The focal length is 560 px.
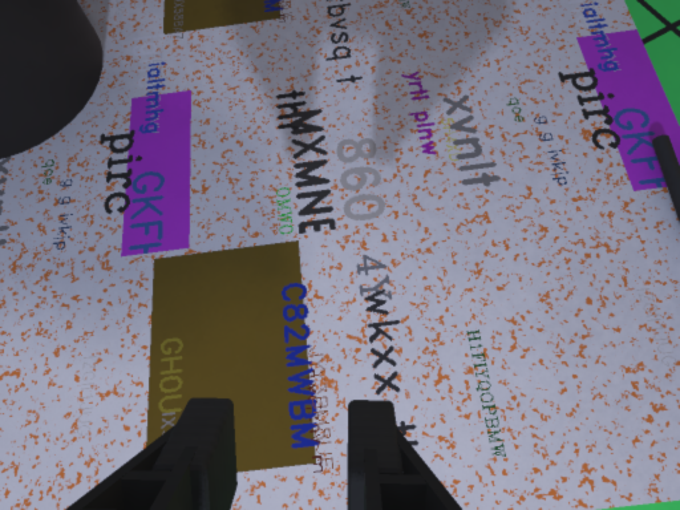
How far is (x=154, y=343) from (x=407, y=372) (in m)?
0.085

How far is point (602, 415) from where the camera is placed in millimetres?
170

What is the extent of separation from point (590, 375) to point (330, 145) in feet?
0.401

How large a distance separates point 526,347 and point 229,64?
0.542 ft

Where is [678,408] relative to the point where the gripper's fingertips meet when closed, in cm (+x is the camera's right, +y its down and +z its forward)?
(11.0, 1.1, 6.7)

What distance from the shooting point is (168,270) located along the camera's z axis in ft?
0.663

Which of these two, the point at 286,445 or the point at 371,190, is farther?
the point at 371,190

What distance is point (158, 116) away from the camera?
231 millimetres

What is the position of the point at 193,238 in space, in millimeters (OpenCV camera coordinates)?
(-54, -6, 207)

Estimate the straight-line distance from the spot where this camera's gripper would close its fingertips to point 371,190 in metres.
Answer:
0.123

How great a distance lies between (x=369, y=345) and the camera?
185mm

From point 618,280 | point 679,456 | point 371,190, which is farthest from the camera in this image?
point 371,190

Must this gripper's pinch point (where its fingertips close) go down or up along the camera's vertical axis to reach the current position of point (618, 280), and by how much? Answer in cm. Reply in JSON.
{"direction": "up", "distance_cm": 2.6}

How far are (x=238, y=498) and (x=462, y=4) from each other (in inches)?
8.39

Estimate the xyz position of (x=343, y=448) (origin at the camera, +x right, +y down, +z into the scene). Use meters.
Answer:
(0.001, 0.059, 0.172)

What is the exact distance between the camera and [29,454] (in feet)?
0.587

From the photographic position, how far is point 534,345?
180mm

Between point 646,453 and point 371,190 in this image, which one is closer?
point 646,453

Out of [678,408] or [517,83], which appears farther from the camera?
[517,83]

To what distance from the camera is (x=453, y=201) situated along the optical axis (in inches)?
8.04

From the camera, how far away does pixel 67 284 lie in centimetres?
20.3

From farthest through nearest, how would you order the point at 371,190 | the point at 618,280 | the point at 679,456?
the point at 371,190 → the point at 618,280 → the point at 679,456

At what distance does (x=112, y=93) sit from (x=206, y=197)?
70 millimetres

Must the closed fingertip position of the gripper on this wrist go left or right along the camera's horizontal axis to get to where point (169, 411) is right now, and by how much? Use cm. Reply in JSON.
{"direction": "left", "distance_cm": 4.6}

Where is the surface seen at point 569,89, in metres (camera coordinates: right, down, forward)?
(0.090, -0.065, 0.221)

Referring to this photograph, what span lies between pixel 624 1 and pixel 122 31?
218 millimetres

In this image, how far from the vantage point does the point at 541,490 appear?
163 mm
